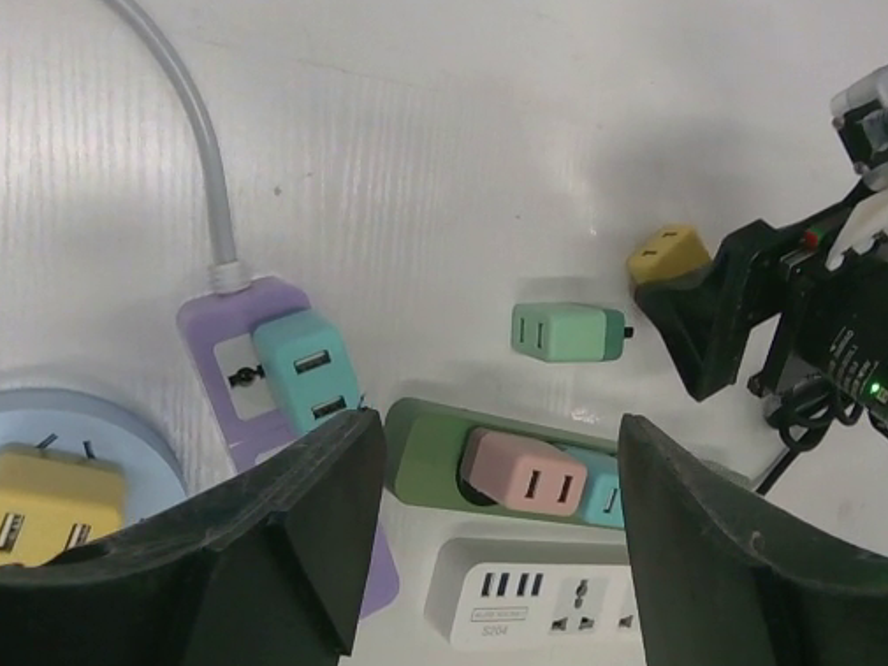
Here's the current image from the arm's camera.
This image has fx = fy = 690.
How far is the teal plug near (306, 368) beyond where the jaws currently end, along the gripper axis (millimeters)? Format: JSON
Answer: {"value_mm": 63}
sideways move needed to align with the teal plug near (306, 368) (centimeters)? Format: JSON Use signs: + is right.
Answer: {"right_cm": -7.1}
